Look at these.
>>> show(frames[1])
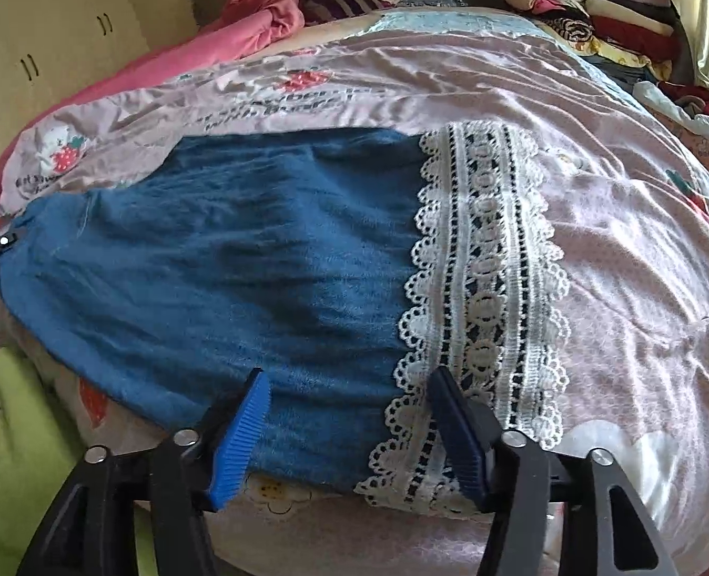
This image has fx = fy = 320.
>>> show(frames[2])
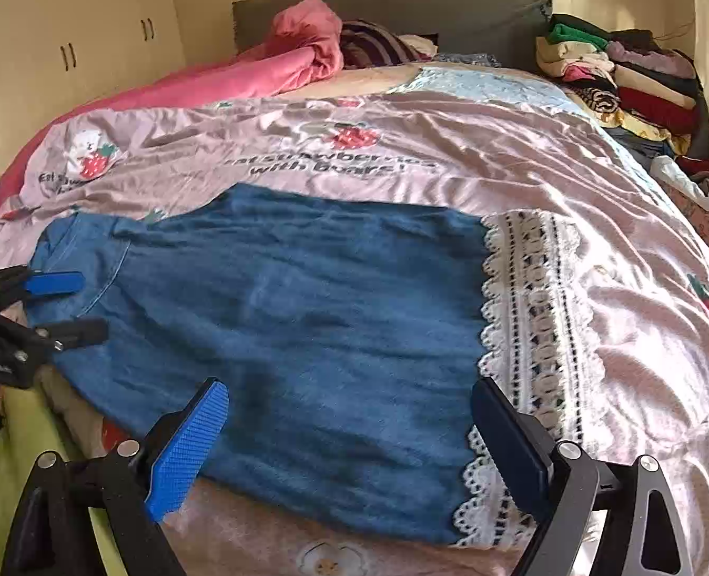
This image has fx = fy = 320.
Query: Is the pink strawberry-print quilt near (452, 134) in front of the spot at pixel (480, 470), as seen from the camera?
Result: nope
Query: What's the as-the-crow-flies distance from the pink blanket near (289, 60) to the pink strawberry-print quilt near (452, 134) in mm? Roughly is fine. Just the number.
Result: 836
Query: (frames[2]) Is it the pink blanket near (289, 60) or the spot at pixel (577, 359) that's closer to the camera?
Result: spot at pixel (577, 359)
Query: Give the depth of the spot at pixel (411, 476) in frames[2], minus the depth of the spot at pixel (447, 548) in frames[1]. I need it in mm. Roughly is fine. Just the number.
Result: 29
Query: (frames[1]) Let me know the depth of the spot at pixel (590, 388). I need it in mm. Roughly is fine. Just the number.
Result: 104
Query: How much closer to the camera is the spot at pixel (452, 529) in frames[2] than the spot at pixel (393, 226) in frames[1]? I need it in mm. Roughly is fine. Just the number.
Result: 63
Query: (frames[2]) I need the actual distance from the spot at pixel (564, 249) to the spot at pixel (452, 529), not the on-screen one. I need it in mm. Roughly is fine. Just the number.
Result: 174
